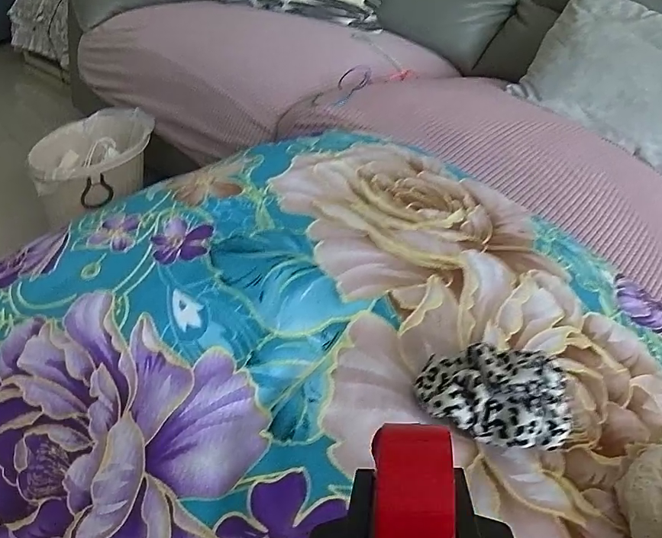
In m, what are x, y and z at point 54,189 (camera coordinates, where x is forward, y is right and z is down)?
(0.692, -0.468, -0.155)

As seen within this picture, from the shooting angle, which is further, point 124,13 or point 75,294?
point 124,13

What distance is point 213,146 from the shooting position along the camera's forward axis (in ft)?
2.383

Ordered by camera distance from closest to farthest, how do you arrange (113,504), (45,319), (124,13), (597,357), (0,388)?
(113,504) < (0,388) < (45,319) < (597,357) < (124,13)

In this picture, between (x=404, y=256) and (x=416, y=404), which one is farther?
(x=404, y=256)

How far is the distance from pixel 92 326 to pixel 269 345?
0.103m

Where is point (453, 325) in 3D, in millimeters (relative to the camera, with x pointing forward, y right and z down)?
(279, 75, 34)

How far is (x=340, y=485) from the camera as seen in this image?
0.195 meters

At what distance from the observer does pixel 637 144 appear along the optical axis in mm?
647

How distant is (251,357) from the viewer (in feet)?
0.806

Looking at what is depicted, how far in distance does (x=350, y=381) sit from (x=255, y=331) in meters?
0.060

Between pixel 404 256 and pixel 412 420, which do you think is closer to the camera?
pixel 412 420

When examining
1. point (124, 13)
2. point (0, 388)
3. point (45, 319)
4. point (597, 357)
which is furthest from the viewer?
point (124, 13)

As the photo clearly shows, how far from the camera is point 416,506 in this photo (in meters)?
0.076

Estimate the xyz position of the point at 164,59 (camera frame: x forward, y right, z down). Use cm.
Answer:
(78.8, -32.0, -40.5)

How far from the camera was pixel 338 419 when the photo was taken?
22.2 cm

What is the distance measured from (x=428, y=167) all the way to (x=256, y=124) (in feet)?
1.046

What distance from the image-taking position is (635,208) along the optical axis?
0.491 m

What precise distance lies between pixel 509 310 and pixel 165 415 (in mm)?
223

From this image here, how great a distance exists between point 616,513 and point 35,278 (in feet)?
1.221

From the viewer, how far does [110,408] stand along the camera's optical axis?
0.206m

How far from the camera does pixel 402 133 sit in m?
0.526

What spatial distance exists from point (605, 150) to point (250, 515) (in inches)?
27.37
